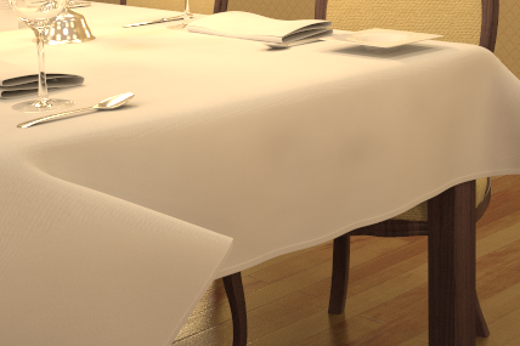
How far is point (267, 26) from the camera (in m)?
2.114
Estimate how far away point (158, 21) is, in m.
2.315
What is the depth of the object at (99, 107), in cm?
142.6
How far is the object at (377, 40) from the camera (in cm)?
191.0
